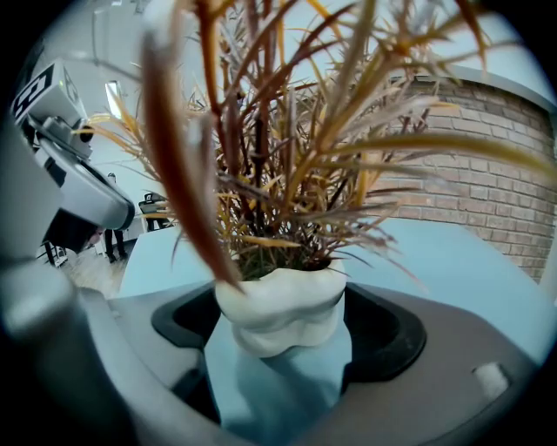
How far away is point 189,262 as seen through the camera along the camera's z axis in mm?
230

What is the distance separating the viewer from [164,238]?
37.0 cm

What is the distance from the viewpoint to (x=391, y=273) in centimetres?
15.5
